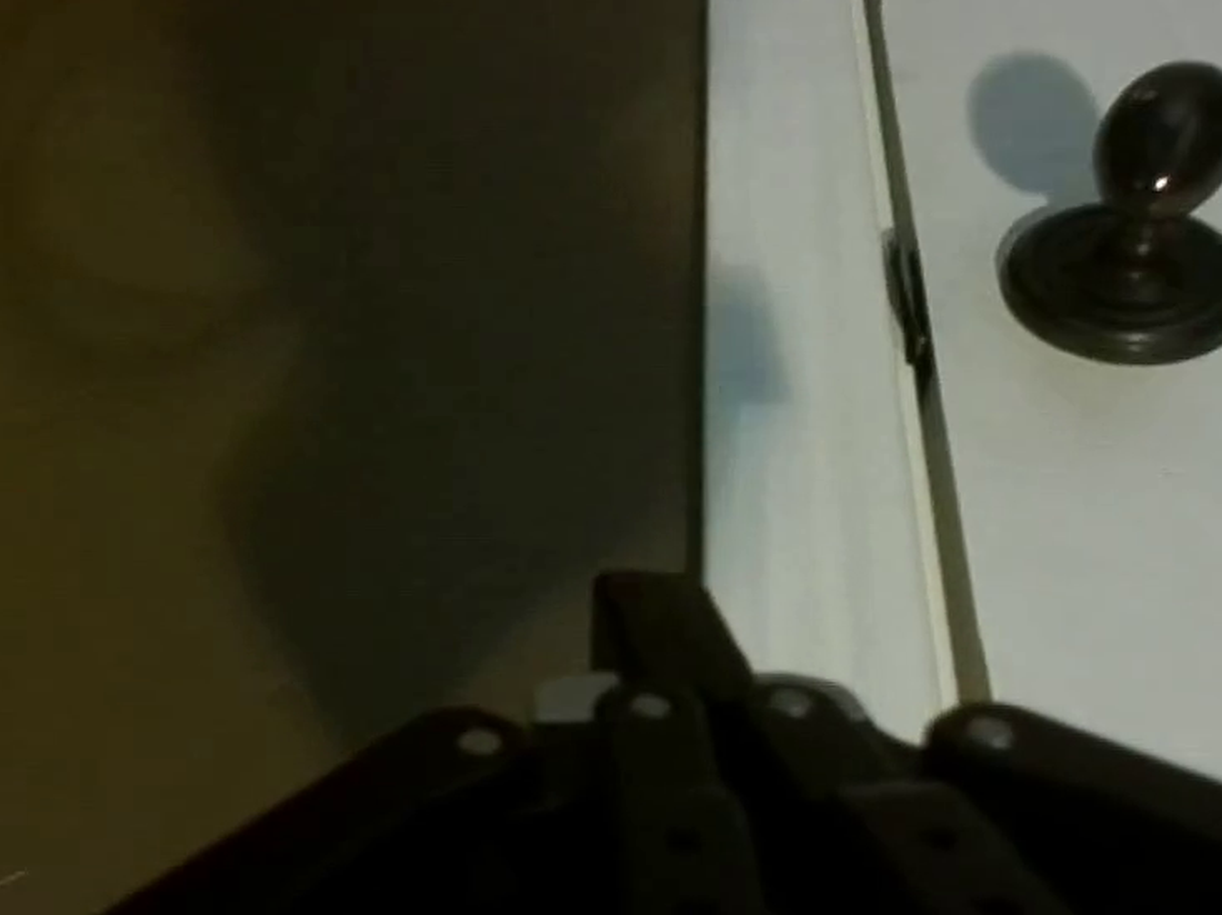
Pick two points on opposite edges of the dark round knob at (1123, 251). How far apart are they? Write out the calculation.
Actual span ≈ 7.4 cm
Endpoints: (1118, 97), (1128, 365)
Span in pixels = √((1128 - 1118)² + (365 - 97)²) = 268 px
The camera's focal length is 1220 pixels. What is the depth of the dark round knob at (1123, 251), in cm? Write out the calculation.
Depth = focal length · actual span / span in pixels = 1220 · 7.4 / 268 = 33.7 cm
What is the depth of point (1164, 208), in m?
0.335
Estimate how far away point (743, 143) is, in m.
0.422
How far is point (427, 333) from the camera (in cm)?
41.2
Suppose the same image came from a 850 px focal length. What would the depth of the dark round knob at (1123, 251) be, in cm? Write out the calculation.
Depth = focal length · actual span / span in pixels = 850 · 7.4 / 268 = 23.5 cm
